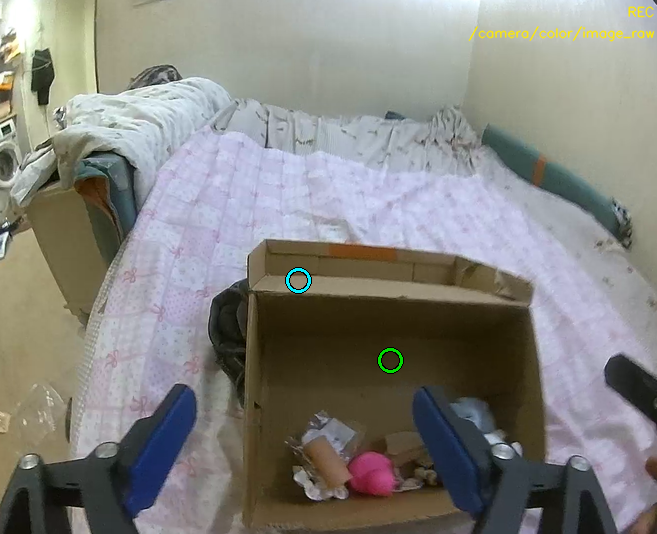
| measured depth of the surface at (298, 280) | 28.7 cm |
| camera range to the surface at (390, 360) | 32.5 cm |
